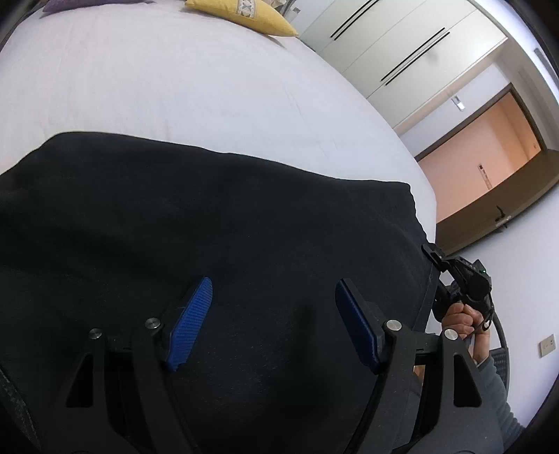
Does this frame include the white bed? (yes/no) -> yes
